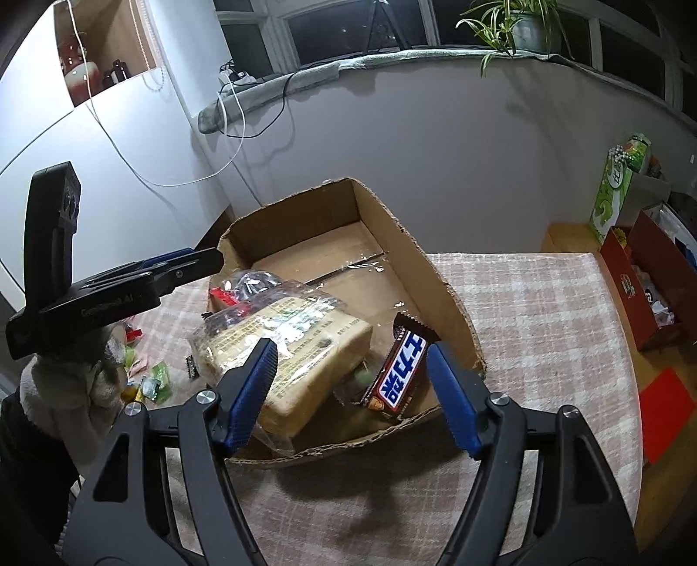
> What's the as-the-crow-flies distance from the bread pack at (296, 348) to the cardboard box at (418, 261)? I need it in centimeters.
10.7 cm
> Now find how far the surface at (561, 216) is from the pink checked tablecloth at (545, 313). I need it in centimeters.
57.1 cm
> How far from the camera would you say the pink checked tablecloth at (545, 313) is? I need it in centimeters.
18.9 cm
> Let me know the depth of the bread pack at (296, 348). I need it in centimeters.
15.2 cm
> Tell me how far into the scene the surface at (538, 240) sits, measured from the camera. I need it in centimeters.
62.6 cm
> Camera distance of the surface at (561, 216)? I need it in centimeters.
54.7 cm
> Is the distance from the camera to the cardboard box at (418, 261) smaller than the distance from the camera to the surface at (457, 166)? Answer yes or no.
yes
